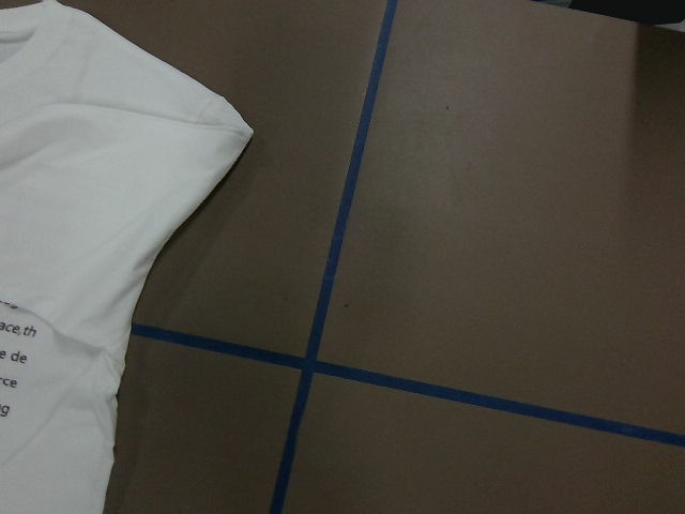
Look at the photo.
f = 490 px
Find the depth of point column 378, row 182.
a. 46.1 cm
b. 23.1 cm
a.
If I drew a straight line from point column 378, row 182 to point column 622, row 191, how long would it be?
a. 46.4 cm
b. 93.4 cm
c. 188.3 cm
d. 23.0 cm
d.
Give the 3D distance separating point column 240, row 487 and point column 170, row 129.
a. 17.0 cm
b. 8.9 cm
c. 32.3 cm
c.
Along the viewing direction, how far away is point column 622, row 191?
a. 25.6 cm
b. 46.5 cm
b.
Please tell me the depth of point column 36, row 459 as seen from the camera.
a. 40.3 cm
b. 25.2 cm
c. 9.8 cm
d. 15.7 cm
a.
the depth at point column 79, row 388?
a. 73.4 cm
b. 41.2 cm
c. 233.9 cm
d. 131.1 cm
b.
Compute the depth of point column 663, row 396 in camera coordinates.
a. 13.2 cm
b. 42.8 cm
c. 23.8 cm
b.
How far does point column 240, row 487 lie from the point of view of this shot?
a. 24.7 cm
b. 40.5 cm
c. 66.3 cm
b.
